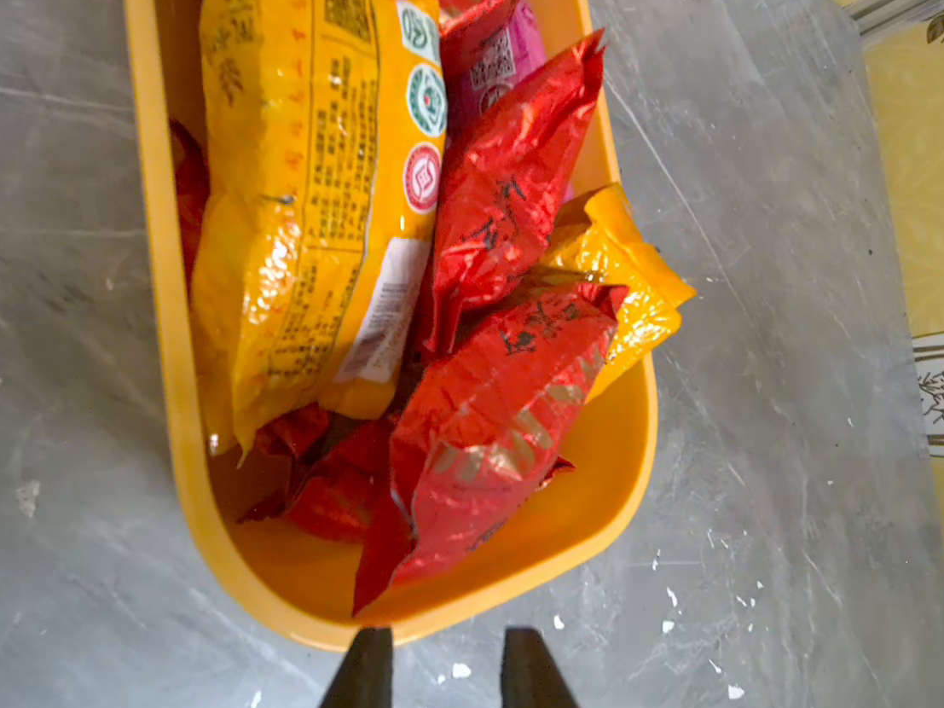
- Do you need to move left to be aligned with the red tea bag near (512, 161)?
- nope
- Robot, how far up or down in your own frame do you need to shift to line up with the red tea bag near (512, 161) in mm?
- up 58 mm
- How far away along the pointing direction is the red tea bag near (512, 161) from the gripper fingertips in mm?
- 93 mm
